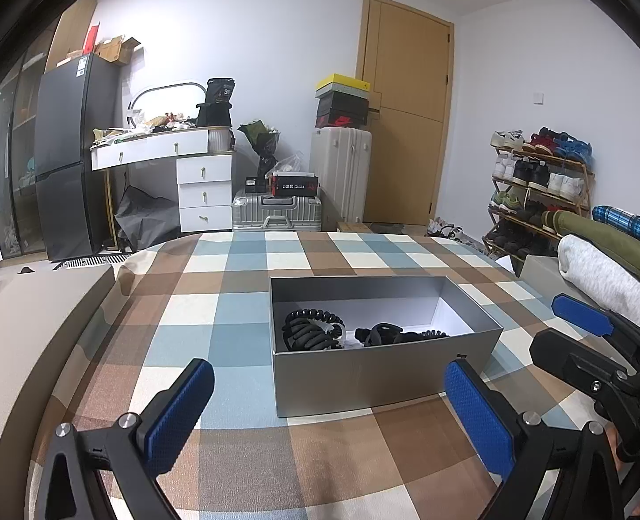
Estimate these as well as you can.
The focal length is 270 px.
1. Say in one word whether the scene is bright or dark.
Bright
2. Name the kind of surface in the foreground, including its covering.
A table with a checked tablecloth
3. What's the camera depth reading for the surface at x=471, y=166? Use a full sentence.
The camera is separated from the surface at x=471, y=166 by 1938 millimetres.
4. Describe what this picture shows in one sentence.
Black gripper jaws with blue pads reach over a checked tablecloth where an open grey box holds black coiled items, in a room with a white dresser, suitcases, a wooden door and a shoe rack.
